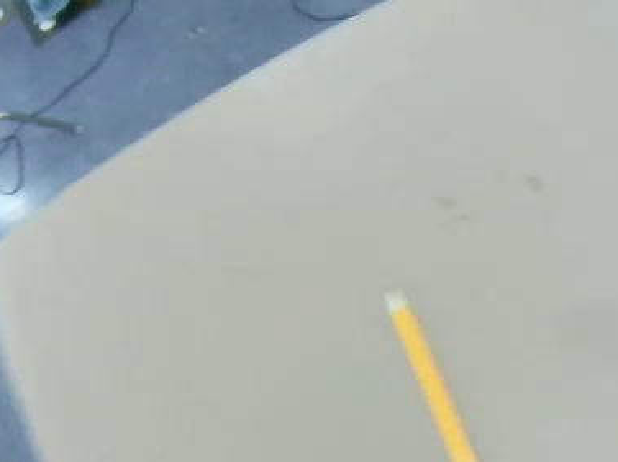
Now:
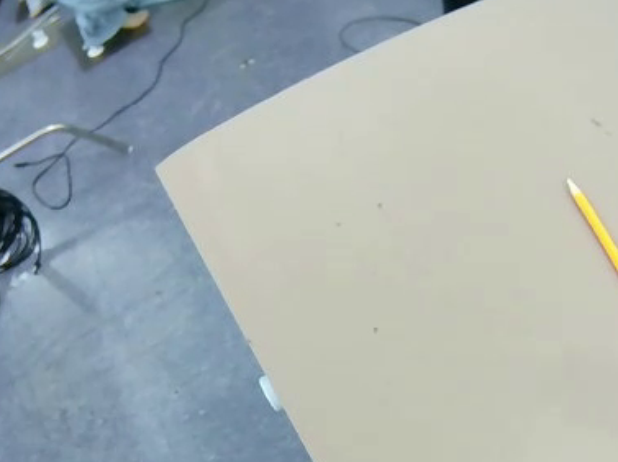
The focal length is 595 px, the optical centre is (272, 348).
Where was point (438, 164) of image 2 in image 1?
[242, 263]
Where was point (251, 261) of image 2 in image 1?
[53, 375]
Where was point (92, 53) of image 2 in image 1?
[44, 26]
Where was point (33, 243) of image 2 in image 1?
out of view
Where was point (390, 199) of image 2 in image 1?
[186, 308]
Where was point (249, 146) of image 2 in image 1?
[61, 239]
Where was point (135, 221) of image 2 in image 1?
hidden
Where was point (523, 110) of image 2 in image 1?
[354, 184]
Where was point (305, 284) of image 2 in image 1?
[98, 405]
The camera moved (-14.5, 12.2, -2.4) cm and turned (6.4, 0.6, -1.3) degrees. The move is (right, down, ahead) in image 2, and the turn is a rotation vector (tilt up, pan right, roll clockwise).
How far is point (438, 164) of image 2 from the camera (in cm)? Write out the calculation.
Match in image 1: (242, 263)
Lens distortion: too large to triangulate
Depth ~ 41.1 cm
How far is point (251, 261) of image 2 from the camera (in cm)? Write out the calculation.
Match in image 1: (53, 375)
Lens distortion: too large to triangulate
Depth ~ 41.8 cm
